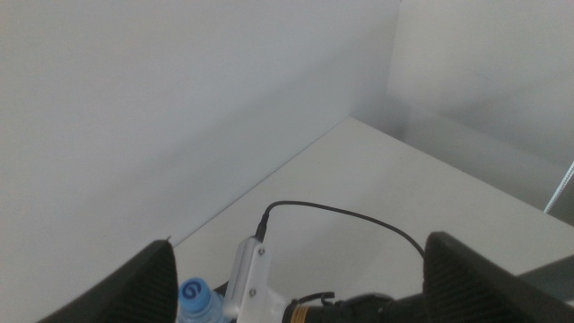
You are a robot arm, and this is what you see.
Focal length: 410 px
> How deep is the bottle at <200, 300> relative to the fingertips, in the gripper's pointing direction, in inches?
About 9.2 in along the axis.
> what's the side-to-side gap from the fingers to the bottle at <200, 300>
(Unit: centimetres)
For the bottle at <200, 300>: 9.0 cm to the left.
